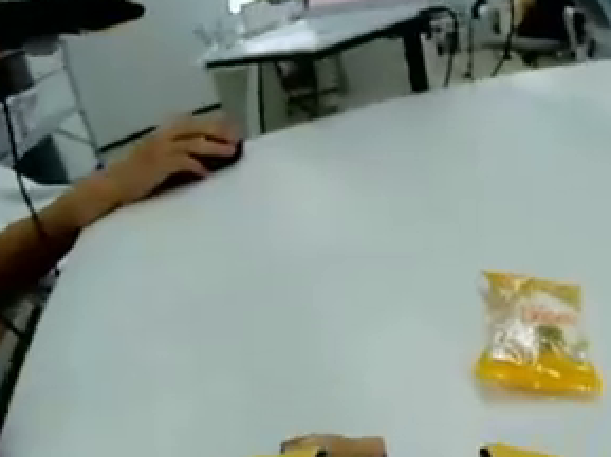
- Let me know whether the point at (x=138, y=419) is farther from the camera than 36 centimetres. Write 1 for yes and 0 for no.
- 0
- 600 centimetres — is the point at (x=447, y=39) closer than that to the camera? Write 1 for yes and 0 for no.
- 1
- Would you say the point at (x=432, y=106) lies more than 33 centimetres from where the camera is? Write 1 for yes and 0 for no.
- 1
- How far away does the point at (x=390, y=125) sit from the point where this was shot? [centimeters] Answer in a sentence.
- The depth is 47.9 centimetres.
